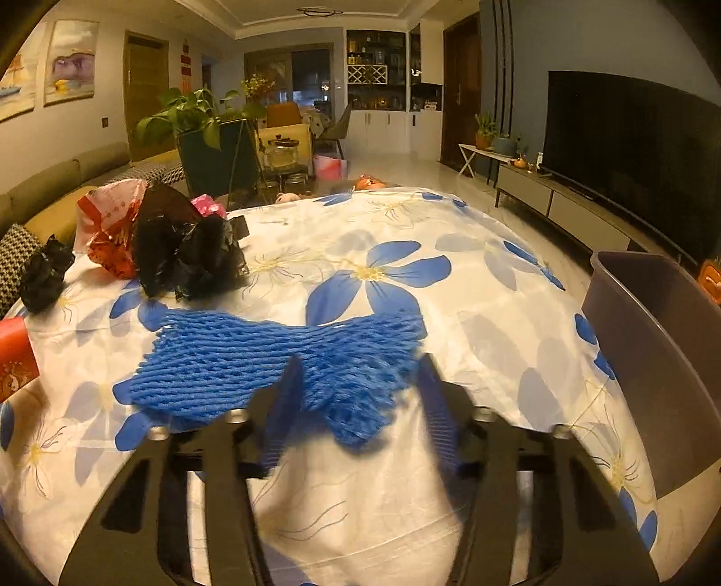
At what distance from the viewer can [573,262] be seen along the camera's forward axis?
52.20 inches

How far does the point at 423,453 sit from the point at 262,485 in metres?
0.069

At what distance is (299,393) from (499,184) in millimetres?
2367

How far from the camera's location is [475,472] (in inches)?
2.36

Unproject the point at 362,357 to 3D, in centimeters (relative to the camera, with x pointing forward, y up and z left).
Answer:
(12.3, -2.7, -0.1)

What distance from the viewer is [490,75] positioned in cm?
208.2

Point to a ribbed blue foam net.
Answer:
[253,355]

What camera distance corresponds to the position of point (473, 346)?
0.127 m

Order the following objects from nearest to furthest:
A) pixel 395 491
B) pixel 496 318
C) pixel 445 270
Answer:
1. pixel 395 491
2. pixel 496 318
3. pixel 445 270

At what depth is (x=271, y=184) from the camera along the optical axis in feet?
2.555

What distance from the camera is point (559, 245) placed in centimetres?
150.2

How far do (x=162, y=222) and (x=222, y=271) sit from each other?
80 mm

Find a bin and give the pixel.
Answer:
(666, 360)

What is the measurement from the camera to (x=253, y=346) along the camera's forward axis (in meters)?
0.133

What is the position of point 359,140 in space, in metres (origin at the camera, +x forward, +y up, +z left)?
(4.278, 2.660, 0.021)

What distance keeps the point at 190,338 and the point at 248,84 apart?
12.632 ft

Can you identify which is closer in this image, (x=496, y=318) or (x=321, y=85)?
(x=496, y=318)

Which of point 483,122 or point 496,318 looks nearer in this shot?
point 496,318

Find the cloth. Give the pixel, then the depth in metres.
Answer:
(473, 288), 0.163 metres

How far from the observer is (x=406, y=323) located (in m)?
0.140
